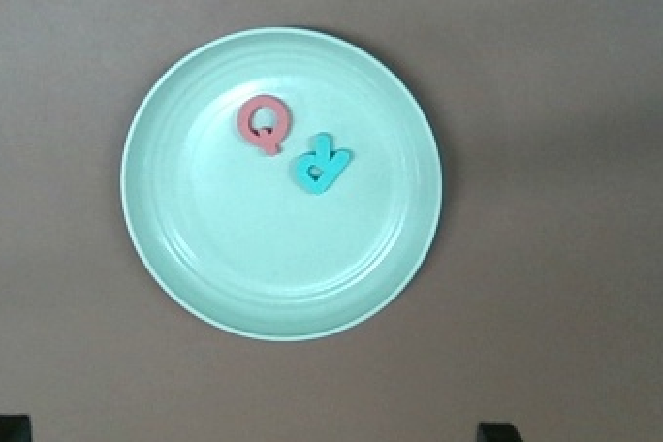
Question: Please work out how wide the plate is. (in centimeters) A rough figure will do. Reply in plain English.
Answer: Approximately 20 centimeters.

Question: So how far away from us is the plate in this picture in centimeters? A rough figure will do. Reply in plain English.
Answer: That's 49 centimeters.

